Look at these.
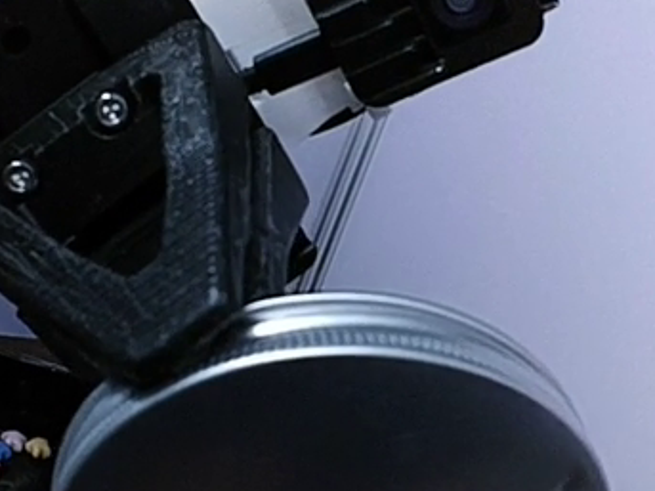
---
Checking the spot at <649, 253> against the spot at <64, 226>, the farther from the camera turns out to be the spot at <649, 253>.
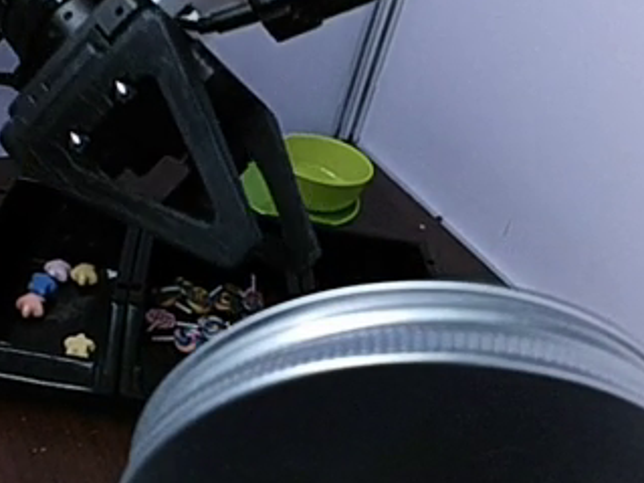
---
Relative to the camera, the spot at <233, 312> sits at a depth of 22.1 inches.
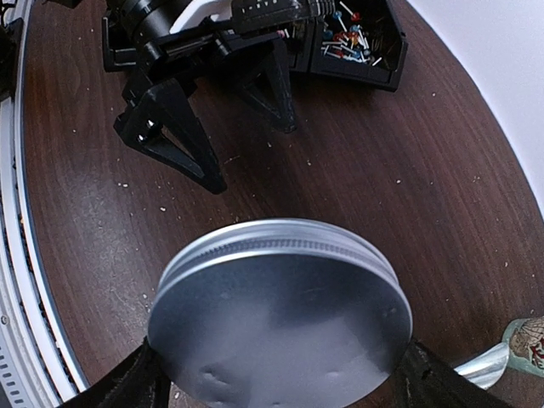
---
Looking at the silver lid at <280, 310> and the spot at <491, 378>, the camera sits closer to the silver lid at <280, 310>.
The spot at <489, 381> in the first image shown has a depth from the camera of 2.7 inches.
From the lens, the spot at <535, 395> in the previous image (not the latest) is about 2.5 inches away.
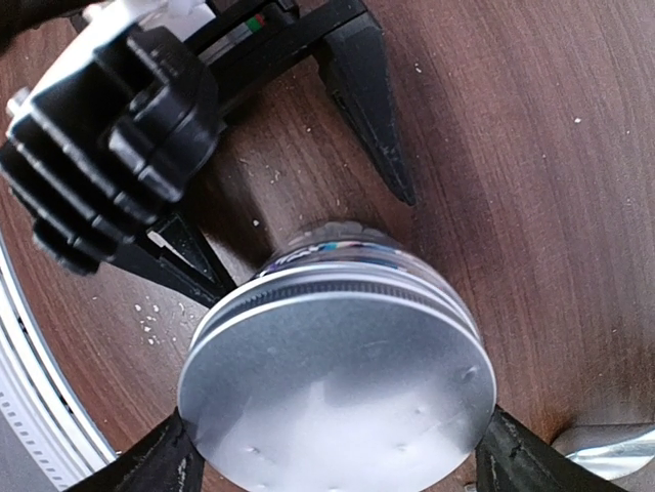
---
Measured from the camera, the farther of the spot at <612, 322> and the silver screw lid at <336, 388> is the spot at <612, 322>.
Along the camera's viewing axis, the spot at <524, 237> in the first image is 28.3 inches out.
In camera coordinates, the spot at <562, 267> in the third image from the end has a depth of 27.6 inches.
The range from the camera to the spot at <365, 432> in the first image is 2.7 inches.
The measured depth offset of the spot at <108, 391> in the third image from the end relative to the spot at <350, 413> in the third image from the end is 14.0 inches.
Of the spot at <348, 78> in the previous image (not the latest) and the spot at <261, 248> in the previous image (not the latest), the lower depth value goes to the spot at <261, 248> in the previous image (not the latest).
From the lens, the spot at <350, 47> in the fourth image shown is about 4.0 inches away.
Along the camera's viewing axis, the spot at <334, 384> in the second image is 2.6 inches out.
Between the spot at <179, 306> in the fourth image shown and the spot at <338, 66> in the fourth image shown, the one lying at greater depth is the spot at <179, 306> in the fourth image shown.
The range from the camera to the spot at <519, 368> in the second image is 2.5 inches.
